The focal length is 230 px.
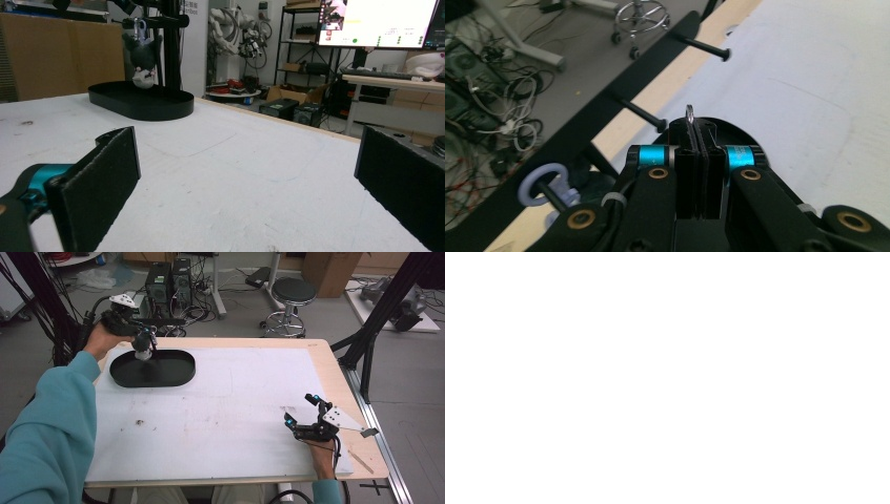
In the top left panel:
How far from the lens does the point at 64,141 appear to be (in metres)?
0.338

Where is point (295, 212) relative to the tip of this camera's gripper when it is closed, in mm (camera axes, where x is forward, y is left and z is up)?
(103, -61, -74)

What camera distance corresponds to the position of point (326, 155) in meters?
0.328

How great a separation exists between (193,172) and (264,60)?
3365mm

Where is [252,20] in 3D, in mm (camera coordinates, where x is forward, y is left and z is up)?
(2989, -399, 1393)

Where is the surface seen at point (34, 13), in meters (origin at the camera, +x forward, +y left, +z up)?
(1.669, 1.387, 0.827)

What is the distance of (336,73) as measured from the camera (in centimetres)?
276.4

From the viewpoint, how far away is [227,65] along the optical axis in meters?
3.120

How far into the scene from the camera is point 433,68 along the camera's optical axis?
1.319 metres

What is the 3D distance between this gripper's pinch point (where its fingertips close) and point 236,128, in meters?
0.309

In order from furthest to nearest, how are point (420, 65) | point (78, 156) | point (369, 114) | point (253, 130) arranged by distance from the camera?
point (369, 114), point (420, 65), point (253, 130), point (78, 156)

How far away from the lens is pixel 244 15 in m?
2.908

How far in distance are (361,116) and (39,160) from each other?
1.795m

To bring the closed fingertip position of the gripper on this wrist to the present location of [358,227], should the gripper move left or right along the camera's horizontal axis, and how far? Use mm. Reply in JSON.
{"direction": "right", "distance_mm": 112}

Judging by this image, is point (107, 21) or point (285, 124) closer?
point (285, 124)

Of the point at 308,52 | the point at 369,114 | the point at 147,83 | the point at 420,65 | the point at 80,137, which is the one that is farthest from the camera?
the point at 308,52

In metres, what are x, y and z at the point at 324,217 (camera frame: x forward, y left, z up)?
(0.210, -0.095, -0.085)

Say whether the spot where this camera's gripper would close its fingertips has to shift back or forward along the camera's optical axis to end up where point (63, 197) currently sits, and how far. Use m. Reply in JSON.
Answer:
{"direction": "back", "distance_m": 0.060}

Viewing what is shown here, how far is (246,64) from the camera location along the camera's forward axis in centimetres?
353.3

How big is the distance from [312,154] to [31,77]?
6.694 feet

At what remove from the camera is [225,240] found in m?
0.182

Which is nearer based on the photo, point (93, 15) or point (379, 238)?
point (379, 238)

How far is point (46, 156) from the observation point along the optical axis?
29.2 centimetres

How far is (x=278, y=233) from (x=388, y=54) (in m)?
2.840

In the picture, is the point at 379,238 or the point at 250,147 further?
the point at 250,147

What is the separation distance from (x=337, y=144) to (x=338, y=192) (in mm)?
143

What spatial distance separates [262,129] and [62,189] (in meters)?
0.382
